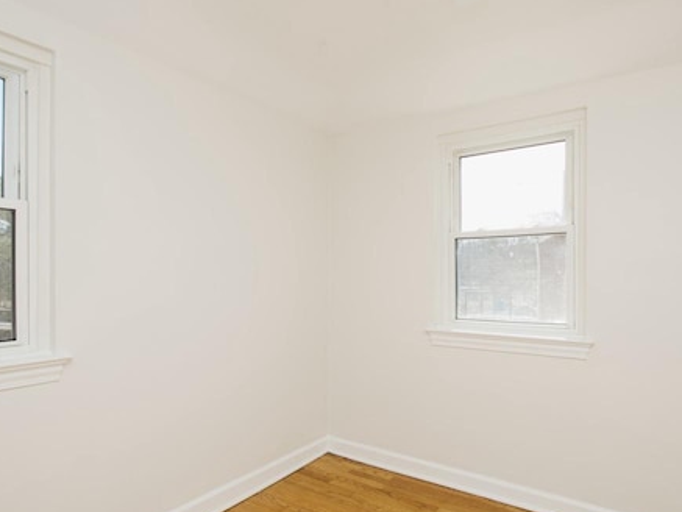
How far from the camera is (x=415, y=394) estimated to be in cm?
300

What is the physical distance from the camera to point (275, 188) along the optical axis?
3003 mm

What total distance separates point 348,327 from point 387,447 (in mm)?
893

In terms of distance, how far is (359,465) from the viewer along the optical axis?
10.3ft

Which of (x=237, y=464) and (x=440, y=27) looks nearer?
(x=440, y=27)

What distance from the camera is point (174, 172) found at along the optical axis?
2.39m

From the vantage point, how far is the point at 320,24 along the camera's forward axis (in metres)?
2.31

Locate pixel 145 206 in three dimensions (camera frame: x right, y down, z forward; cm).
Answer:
(-96, -24, 227)

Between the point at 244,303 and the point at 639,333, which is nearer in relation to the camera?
the point at 639,333

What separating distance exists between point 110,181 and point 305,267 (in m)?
1.46

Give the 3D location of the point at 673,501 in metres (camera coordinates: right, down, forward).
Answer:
(1.66, 1.23, 2.12)

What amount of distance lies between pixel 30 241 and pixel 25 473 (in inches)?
36.7

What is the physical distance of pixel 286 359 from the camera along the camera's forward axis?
3096 millimetres

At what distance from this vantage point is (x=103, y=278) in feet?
6.87

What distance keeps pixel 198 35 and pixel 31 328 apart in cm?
156

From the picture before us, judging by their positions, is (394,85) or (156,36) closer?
(156,36)

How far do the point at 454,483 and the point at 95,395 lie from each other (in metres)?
2.13

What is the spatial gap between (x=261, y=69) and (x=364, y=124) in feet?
2.97

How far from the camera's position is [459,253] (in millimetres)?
2961

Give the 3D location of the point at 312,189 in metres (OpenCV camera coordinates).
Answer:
(-0.20, -0.49, 3.33)

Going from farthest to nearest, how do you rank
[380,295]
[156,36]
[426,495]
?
[380,295] → [426,495] → [156,36]

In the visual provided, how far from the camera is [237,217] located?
275 cm

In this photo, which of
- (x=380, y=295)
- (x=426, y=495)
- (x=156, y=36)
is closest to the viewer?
(x=156, y=36)
